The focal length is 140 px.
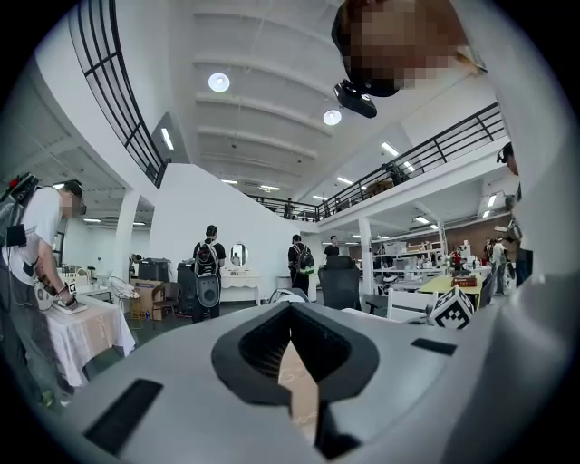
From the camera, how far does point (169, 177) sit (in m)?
2.824

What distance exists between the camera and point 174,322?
169.6 cm

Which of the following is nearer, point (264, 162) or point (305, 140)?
point (305, 140)

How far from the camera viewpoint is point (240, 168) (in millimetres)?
6652

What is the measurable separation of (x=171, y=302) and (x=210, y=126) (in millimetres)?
6077

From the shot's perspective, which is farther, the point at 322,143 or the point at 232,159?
the point at 232,159

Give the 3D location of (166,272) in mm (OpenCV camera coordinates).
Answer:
(-2448, 756, 2147)

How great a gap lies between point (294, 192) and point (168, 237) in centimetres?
708.2

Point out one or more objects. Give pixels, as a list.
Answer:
- thin beige card (299, 390)

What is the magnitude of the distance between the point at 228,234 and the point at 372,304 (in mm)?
3176

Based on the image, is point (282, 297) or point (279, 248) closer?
point (282, 297)

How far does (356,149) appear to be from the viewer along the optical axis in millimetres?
4198

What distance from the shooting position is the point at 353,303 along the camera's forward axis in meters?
1.415

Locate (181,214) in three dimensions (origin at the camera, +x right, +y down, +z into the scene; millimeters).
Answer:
(-2631, -497, 2849)

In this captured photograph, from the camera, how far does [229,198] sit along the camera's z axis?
3.366 meters

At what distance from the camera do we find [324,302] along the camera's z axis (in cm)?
142.2

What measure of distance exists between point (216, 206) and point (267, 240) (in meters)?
1.607

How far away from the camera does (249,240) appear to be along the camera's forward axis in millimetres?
3399
